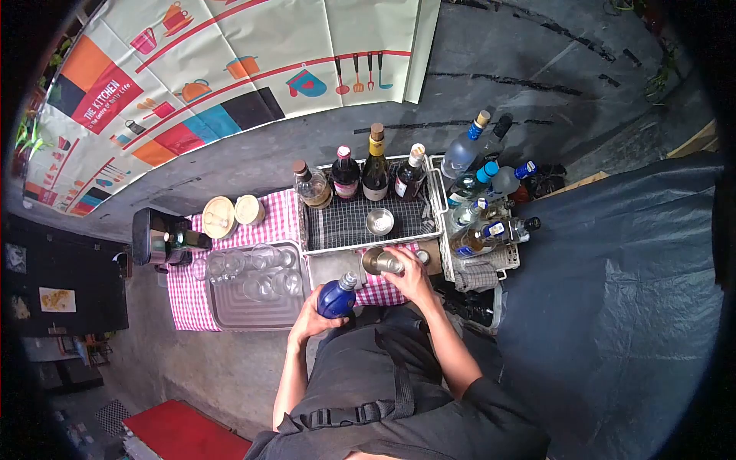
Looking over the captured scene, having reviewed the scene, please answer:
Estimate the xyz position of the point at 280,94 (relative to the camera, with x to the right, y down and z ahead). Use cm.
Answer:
(-16.6, -25.5, 36.6)

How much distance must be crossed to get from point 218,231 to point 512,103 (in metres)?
1.009

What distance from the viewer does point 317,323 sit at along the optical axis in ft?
1.600

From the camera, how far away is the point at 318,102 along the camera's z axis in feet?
1.365

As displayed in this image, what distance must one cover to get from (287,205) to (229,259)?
0.953 ft

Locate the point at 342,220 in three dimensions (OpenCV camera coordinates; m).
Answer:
(-0.083, -0.034, 0.732)

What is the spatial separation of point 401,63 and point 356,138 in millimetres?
271

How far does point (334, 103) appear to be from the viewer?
0.426 m

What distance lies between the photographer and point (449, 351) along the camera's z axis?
1.390ft

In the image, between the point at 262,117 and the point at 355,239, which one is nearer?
the point at 262,117

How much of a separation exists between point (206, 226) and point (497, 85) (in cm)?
99.7

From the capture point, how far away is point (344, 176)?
0.562 m

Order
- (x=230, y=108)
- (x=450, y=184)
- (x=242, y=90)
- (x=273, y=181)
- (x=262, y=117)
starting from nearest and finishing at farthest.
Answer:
(x=242, y=90) < (x=230, y=108) < (x=262, y=117) < (x=450, y=184) < (x=273, y=181)

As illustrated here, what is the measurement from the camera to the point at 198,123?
1.203ft

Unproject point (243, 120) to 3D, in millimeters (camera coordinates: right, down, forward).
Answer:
(-265, -233, 409)

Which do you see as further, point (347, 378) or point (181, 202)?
point (181, 202)

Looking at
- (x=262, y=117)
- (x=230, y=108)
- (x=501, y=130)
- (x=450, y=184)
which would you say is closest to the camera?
(x=230, y=108)

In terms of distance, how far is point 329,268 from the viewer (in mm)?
695

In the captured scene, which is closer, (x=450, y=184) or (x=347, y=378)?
(x=347, y=378)

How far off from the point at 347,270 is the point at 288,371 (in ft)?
1.138

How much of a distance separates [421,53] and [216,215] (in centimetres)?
79.9

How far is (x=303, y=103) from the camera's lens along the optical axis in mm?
407

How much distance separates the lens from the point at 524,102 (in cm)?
44.3
